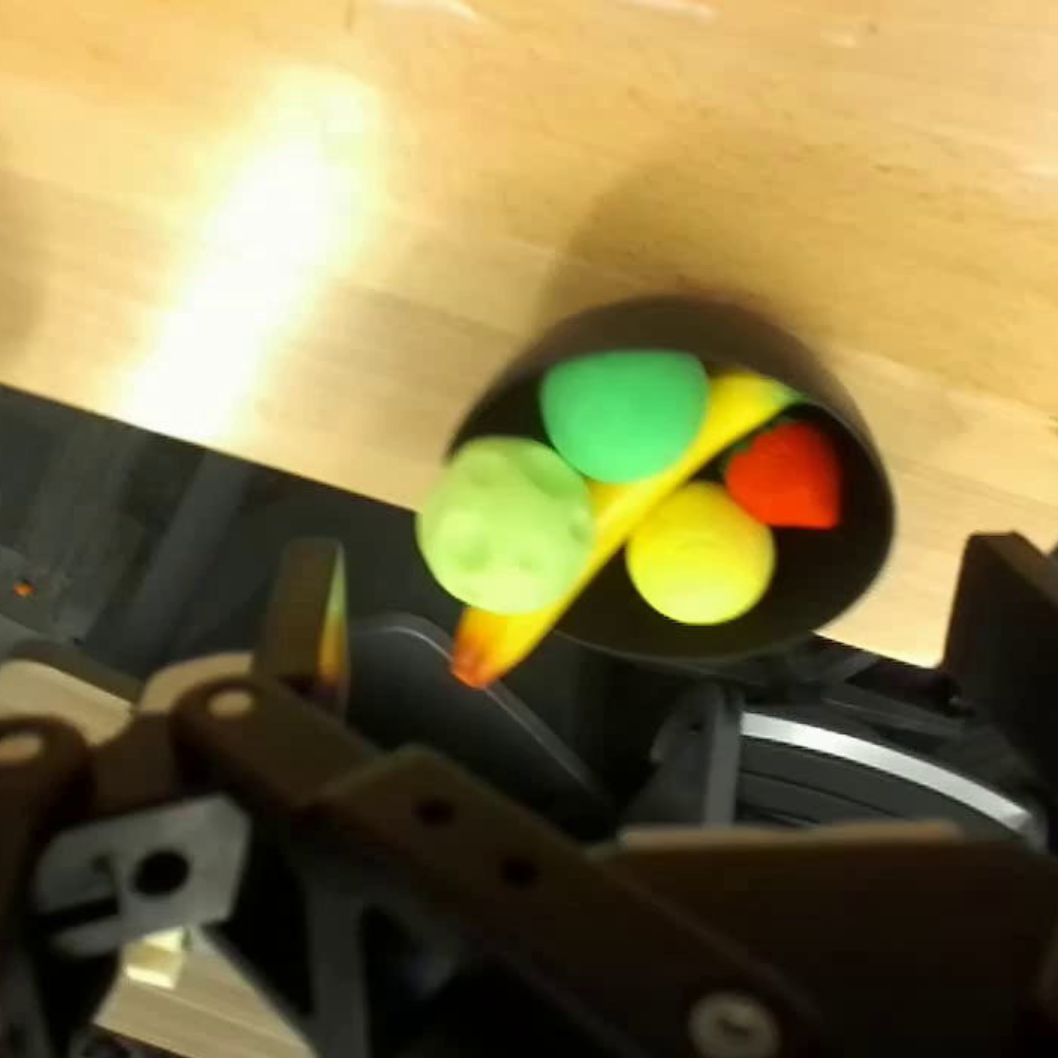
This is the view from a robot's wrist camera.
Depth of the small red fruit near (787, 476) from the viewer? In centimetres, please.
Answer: Approximately 42.8 centimetres.
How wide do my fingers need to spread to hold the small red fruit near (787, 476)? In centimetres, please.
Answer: Somewhere near 4.5 centimetres.
